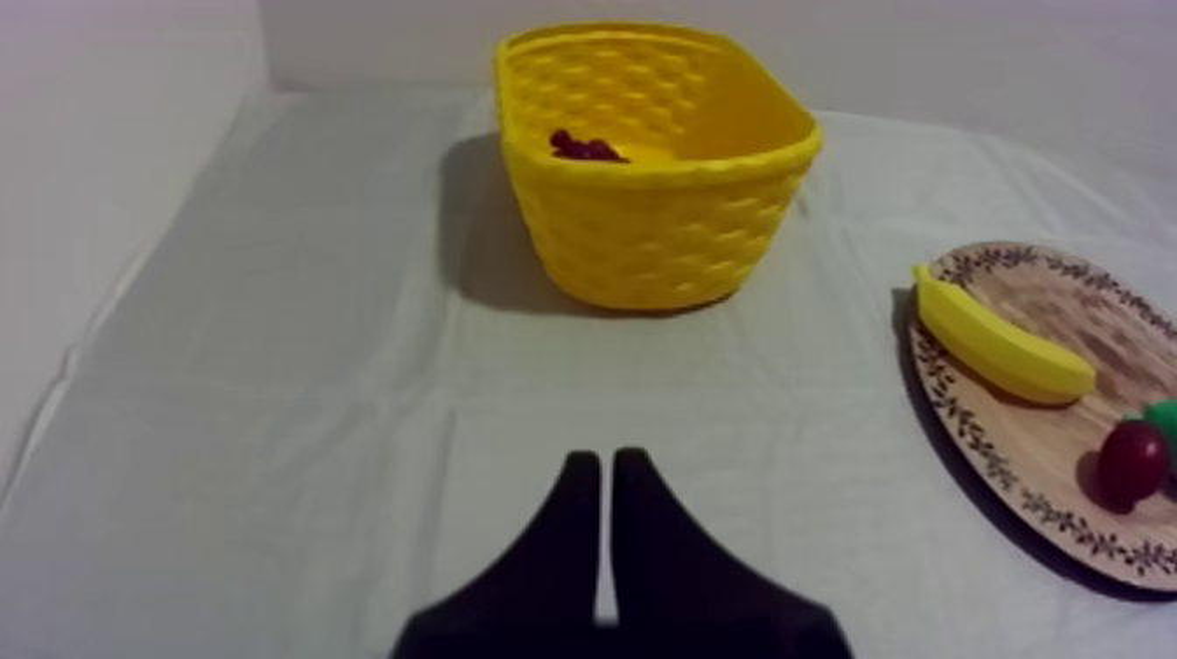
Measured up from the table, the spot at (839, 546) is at 0.0 cm.
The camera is 28.6 cm above the table.
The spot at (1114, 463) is 3.0 cm above the table.
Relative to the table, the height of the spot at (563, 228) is 6.6 cm.
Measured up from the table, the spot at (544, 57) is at 8.9 cm.
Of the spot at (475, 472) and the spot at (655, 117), the spot at (655, 117) is higher.
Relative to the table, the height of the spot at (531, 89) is 6.5 cm.
